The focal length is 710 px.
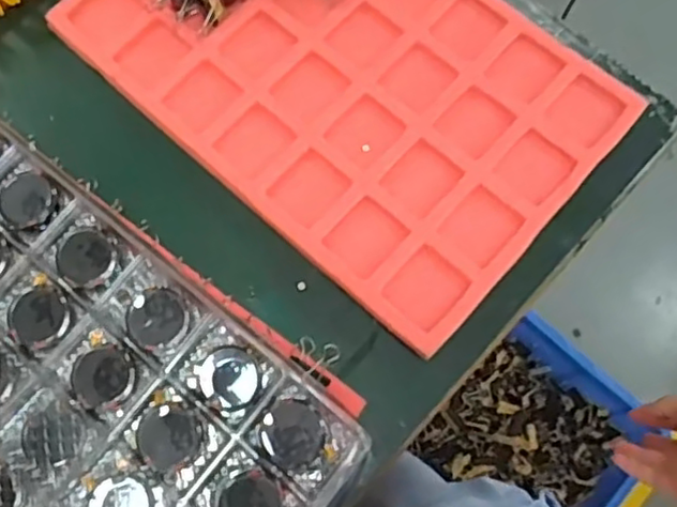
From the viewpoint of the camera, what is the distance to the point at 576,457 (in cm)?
133.2

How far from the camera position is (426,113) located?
69.5cm

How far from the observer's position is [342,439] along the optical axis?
1.681 ft

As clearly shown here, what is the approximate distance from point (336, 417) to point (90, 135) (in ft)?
1.218

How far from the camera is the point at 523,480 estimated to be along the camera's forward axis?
1.288 m

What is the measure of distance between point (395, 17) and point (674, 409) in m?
0.429

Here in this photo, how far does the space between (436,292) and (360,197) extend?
0.110 meters

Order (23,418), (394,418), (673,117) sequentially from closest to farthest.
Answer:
1. (23,418)
2. (394,418)
3. (673,117)

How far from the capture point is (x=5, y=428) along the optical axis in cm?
50.4

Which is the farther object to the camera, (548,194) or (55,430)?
(548,194)

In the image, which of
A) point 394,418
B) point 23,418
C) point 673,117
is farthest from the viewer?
point 673,117

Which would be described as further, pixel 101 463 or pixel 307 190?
pixel 307 190

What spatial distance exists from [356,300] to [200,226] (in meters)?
0.163

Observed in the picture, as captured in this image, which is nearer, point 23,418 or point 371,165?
point 23,418

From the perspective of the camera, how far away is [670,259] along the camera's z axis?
5.330ft

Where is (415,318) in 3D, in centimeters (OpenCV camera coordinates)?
(6.4, 5.5, 63.6)

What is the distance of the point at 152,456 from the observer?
502 mm

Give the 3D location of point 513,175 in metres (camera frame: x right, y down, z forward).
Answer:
(0.161, -0.074, 0.687)

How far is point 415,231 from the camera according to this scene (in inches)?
26.01

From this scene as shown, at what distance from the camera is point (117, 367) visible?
0.517 meters

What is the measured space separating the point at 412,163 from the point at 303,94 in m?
0.124

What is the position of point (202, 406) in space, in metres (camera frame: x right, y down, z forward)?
(-0.100, 0.112, 0.521)

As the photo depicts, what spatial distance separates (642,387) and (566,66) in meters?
1.029
